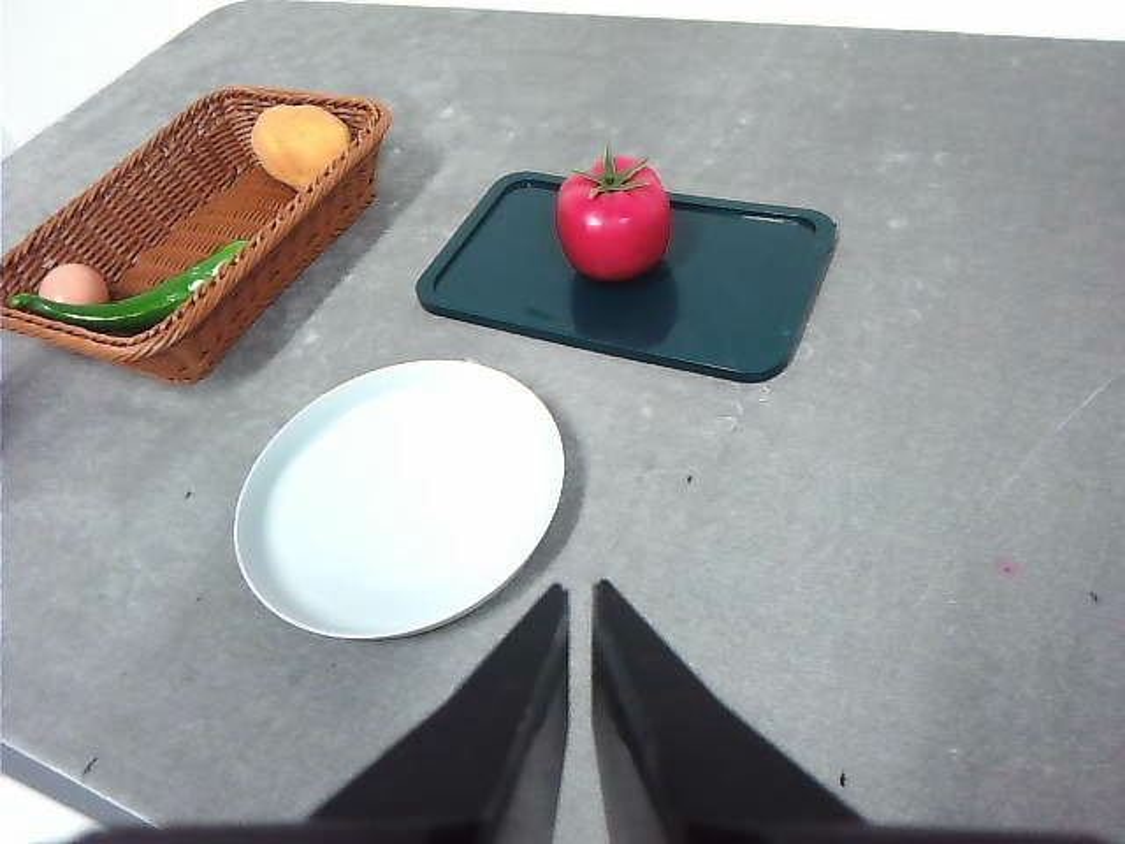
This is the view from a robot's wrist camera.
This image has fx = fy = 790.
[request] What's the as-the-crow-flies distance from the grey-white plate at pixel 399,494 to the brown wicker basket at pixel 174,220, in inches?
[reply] About 14.4 inches.
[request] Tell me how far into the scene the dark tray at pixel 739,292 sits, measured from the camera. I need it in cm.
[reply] About 52.2 centimeters from the camera.
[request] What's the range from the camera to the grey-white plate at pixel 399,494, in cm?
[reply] The grey-white plate at pixel 399,494 sits about 45.3 centimeters away.
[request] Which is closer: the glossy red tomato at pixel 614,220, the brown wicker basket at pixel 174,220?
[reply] The glossy red tomato sits closer.
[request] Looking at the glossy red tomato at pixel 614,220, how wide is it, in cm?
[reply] 7.6 centimeters or so.
